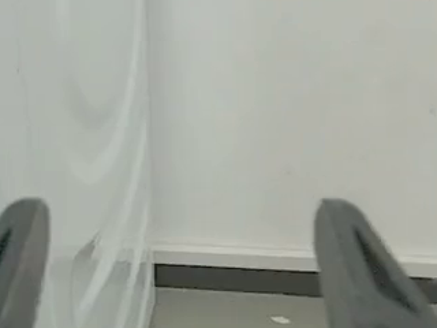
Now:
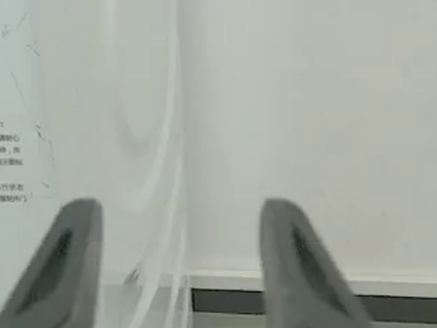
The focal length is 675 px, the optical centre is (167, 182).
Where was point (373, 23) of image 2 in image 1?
out of view
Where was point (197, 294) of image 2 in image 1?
[160, 269]
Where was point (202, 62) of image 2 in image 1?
[169, 33]
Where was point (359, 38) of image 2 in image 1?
[329, 14]
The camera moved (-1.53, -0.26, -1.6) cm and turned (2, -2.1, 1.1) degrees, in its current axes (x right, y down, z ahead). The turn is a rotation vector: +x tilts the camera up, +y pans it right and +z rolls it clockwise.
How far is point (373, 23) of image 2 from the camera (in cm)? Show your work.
Same point in image 1: out of view, so can't triangulate
Depth ~ 78.2 cm
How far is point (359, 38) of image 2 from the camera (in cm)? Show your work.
Same point in image 1: (329, 14)
Lens distortion: small
Without the rotation = (329, 14) rotated by (-2, 2.1, -1.1) degrees = (351, 34)
Shift in x = 351 - 359 = -8 px, too small to triangulate
Depth ~ 79.1 cm
